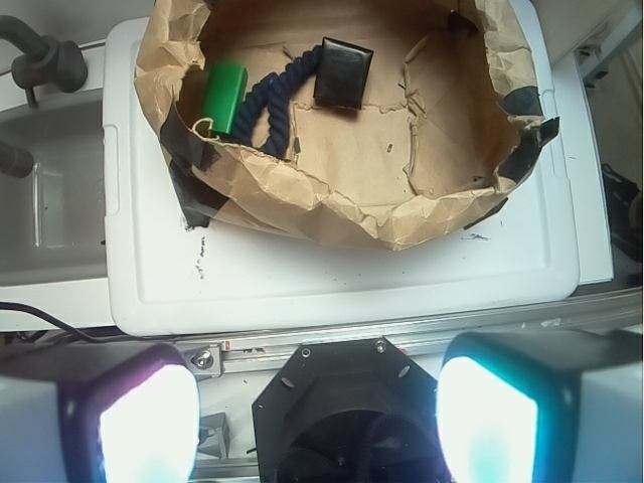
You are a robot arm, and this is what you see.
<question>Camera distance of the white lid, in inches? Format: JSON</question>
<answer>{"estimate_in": 11.0}</answer>
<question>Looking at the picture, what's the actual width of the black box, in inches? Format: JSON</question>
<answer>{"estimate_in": 1.6}</answer>
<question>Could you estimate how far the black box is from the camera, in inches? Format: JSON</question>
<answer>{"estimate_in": 10.4}</answer>
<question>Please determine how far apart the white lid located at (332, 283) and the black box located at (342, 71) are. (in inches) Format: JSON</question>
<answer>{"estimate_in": 6.8}</answer>
